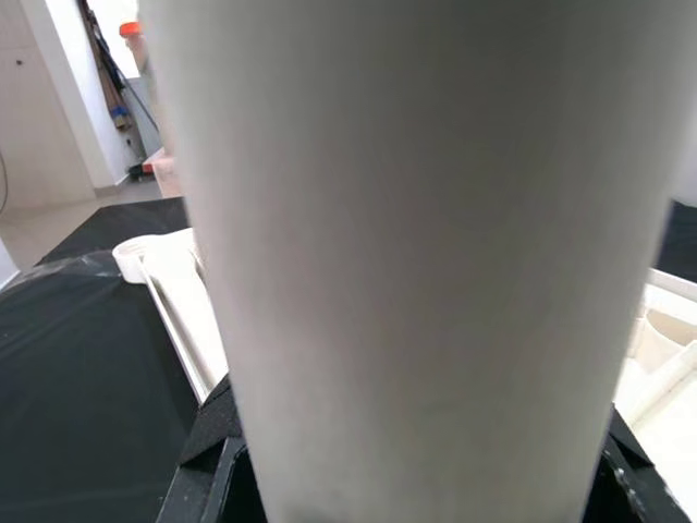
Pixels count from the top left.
What's the camera depth reading for the leg located at (426, 251) in centimetres? Return JSON. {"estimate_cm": 4.7}
Straight-line distance, the leg located at (426, 251) to pixel (315, 124) in centimetres? Return JSON. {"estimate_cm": 1.7}
Distance from camera to pixel (627, 120): does it exceed 6cm? Return JSON. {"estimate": false}
Estimate depth: pixel (516, 339). Give it in centimetres. Return JSON. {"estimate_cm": 5.1}
What's the camera's distance to pixel (570, 338) in centimetres? Return JSON. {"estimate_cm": 5.2}
Is pixel (601, 126) nearer the camera than pixel (160, 396), or is it the reverse? Return JSON. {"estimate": "pixel (601, 126)"}
Work out how far pixel (288, 275) is from the camera's viewpoint. Give it in centimetres. Return JSON. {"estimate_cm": 5.0}
